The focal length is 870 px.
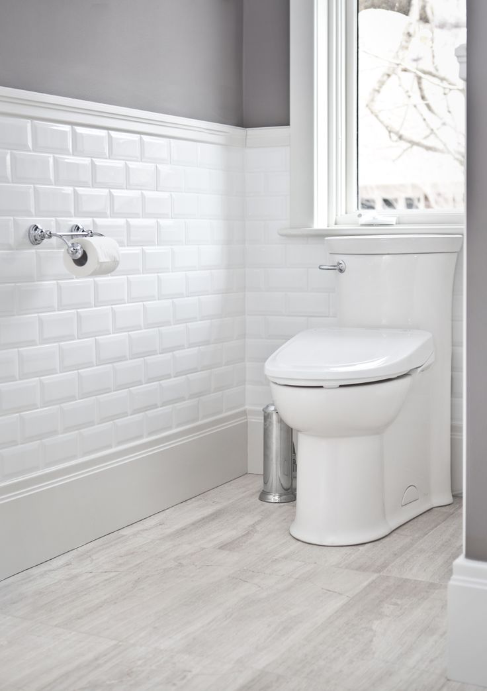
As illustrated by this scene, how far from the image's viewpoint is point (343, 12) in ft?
10.5

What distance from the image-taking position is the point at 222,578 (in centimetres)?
231

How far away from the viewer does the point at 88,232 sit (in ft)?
7.97

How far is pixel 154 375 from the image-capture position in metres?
2.88

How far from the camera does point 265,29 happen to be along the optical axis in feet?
10.7

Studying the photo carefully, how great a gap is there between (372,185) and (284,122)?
41 cm

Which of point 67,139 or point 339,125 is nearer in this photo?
point 67,139

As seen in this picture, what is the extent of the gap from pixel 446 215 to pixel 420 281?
390mm

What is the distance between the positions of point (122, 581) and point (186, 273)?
44.4 inches

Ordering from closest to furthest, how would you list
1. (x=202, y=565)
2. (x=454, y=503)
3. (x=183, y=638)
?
(x=183, y=638) < (x=202, y=565) < (x=454, y=503)

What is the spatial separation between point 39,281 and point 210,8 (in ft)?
4.37

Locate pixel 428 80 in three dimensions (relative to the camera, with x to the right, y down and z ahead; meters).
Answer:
(0.67, -0.96, 3.15)

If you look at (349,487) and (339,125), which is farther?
(339,125)

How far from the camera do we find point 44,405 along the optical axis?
243 cm

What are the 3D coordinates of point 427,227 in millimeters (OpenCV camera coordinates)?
(638, -409, 3016)

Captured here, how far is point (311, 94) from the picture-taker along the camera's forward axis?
10.4 ft

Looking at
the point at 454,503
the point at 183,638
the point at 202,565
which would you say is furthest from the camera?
the point at 454,503

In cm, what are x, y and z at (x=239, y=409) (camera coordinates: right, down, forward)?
(-2, 25, 337)

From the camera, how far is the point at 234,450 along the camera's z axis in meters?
3.33

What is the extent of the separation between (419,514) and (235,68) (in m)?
1.76

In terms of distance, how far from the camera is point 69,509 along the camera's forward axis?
8.26ft

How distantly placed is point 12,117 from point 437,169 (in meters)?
1.58

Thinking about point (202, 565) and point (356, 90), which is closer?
point (202, 565)
